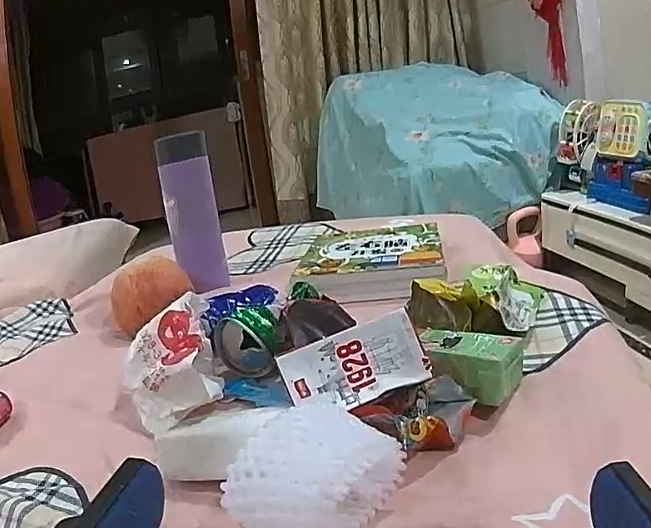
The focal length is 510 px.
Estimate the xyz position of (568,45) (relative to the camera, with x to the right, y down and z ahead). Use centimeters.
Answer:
(92.0, -88.6, 172.0)

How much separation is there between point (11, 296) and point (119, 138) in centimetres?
261.4

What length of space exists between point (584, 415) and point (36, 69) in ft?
13.83

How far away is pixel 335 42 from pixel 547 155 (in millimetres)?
1289

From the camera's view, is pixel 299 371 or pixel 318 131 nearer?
pixel 299 371

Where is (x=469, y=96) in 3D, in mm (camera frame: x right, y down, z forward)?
(565, -687, 1932)

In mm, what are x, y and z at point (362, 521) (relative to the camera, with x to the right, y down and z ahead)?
(16, 123, 223)

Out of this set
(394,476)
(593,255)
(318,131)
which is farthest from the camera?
(318,131)

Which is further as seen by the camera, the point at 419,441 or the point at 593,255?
the point at 593,255

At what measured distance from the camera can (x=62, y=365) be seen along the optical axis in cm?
47.4

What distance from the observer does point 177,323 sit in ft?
1.17

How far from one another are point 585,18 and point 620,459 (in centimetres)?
191.9

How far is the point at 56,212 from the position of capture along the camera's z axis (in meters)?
3.21

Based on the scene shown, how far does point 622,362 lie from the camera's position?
1.062 ft

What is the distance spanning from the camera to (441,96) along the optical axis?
201.4 cm

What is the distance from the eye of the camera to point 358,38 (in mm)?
2461

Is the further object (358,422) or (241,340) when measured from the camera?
(241,340)

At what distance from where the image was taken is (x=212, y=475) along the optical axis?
266 mm

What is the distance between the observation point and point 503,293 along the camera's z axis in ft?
1.34

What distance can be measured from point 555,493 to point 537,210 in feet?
5.48

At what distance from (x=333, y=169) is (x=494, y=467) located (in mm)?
2183

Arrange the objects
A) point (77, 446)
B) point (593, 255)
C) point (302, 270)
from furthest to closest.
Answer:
1. point (593, 255)
2. point (302, 270)
3. point (77, 446)

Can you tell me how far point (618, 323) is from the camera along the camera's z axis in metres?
1.35
